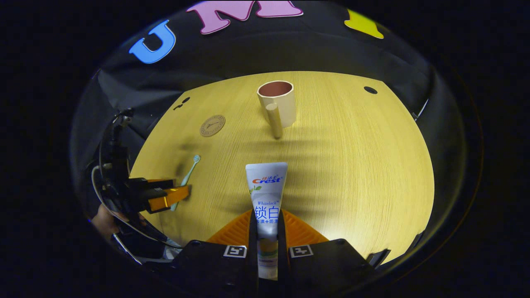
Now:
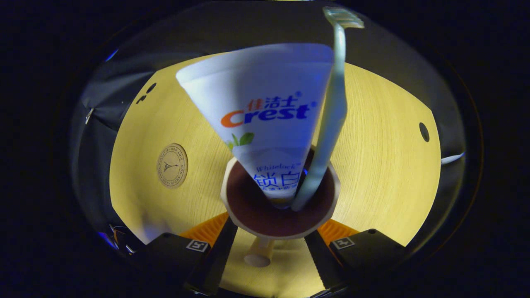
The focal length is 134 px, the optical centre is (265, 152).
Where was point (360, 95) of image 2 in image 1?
[315, 82]
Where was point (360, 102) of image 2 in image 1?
[315, 84]
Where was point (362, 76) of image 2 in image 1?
[317, 74]
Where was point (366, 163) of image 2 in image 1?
[324, 103]
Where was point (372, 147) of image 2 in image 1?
[326, 97]
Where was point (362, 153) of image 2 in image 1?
[320, 100]
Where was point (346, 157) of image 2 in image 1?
[310, 102]
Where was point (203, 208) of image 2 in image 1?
[232, 138]
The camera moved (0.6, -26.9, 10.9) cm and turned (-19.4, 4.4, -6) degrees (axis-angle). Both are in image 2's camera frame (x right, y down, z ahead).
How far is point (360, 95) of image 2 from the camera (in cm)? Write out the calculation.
Match in image 1: (315, 82)
Lens distortion: too large to triangulate
Depth ≈ 19.2 cm
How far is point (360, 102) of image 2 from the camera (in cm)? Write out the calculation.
Match in image 1: (315, 84)
Lens distortion: too large to triangulate
Depth ≈ 19.0 cm
